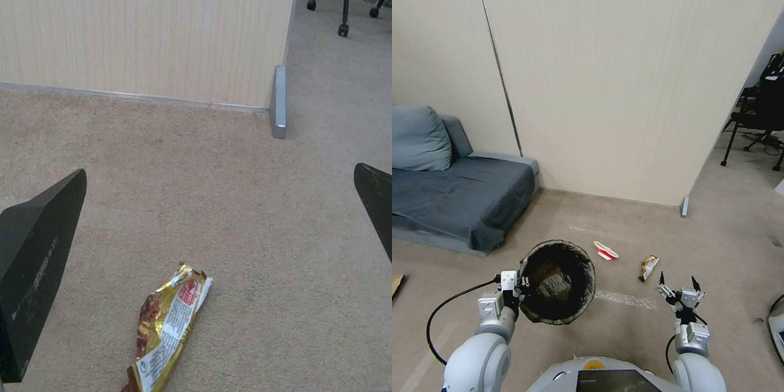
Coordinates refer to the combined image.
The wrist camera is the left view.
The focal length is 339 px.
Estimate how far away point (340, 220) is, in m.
0.71
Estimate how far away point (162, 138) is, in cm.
87.7
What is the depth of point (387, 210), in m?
0.11
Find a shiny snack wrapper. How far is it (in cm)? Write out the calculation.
Position in the image: (167, 331)
Opposite edges: (137, 323), (184, 344)
Size in pixels = √((184 − 137)² + (344 − 323)²) = 51 px
Actual size ≈ 6.9 cm
Distance from the camera = focal length × actual size ÷ size in pixels = 339 × 6.9 ÷ 51 = 45.9 cm
